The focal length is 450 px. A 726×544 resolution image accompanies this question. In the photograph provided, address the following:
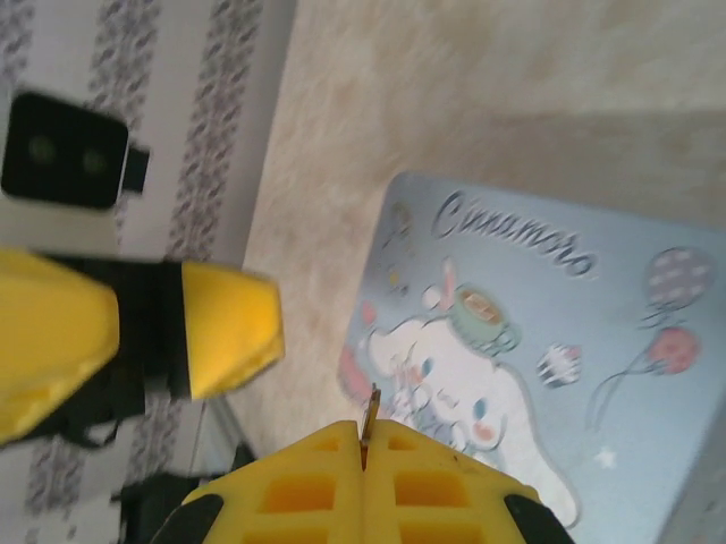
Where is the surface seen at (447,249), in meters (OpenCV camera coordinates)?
(0.037, -0.012, 0.198)

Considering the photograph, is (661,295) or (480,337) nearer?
(661,295)

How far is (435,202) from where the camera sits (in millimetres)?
210

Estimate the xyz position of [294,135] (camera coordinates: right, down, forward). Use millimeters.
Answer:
(-90, -184, 580)

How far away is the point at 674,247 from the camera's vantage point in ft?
0.398

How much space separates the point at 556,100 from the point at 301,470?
251 mm

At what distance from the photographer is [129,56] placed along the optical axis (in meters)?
0.606

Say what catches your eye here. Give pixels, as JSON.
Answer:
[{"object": "small metal key", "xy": [369, 414]}]

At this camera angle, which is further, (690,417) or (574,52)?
(574,52)

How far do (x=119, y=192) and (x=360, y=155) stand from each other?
0.893ft

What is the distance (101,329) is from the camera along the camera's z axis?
0.351 feet

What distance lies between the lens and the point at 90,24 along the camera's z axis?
22.71 inches

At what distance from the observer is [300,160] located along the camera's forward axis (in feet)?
1.816

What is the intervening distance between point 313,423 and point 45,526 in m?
0.247

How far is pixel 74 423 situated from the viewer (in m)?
0.162

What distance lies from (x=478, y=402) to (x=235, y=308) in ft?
0.328

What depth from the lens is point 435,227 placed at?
8.16 inches

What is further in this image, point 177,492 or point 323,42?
point 323,42
